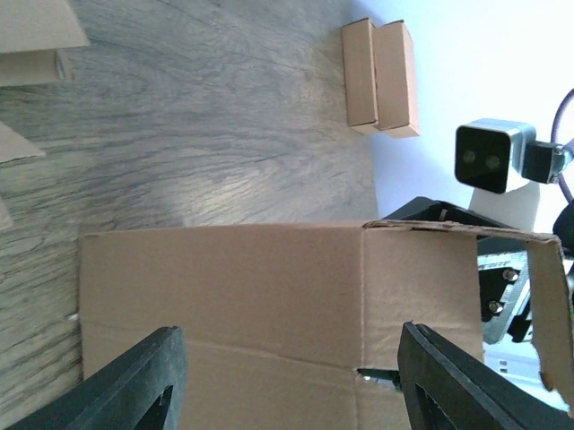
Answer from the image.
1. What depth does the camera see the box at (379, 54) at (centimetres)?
61.0 cm
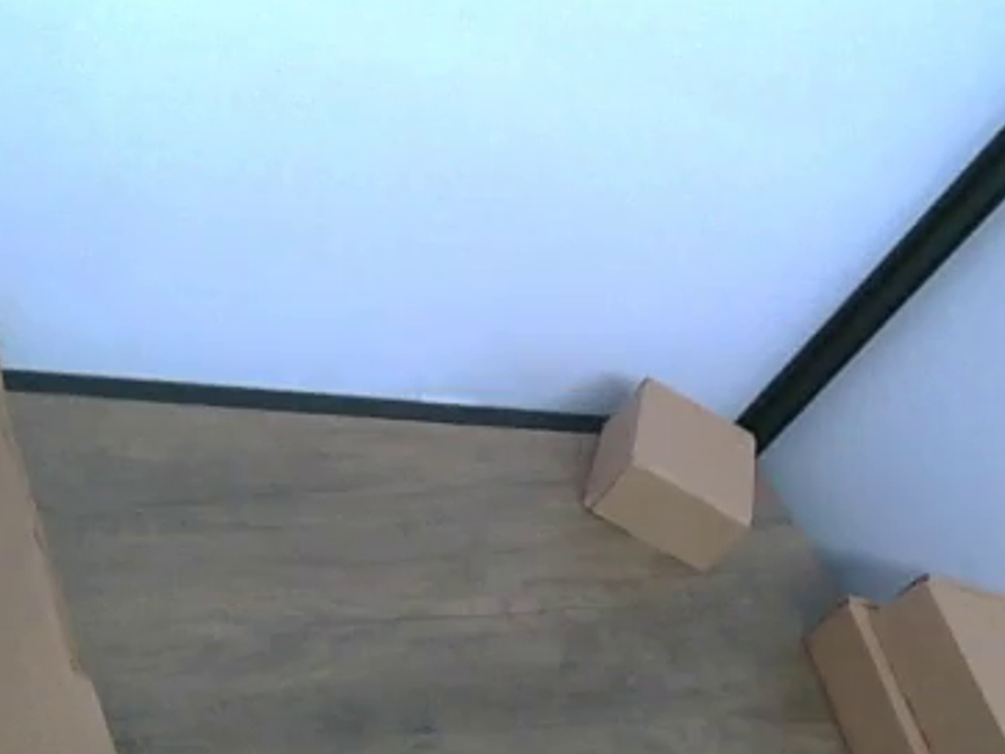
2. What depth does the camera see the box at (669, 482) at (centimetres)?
78.3 cm
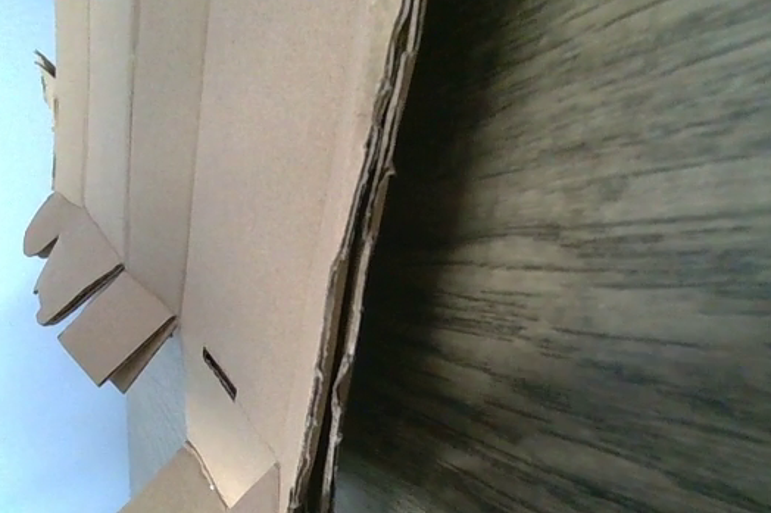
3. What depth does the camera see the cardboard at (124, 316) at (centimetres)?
21.0 cm
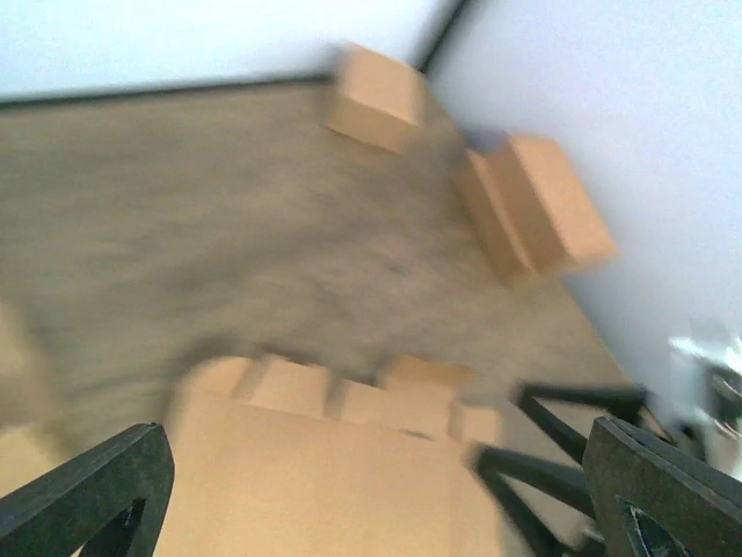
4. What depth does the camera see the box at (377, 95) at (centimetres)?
59.1 cm
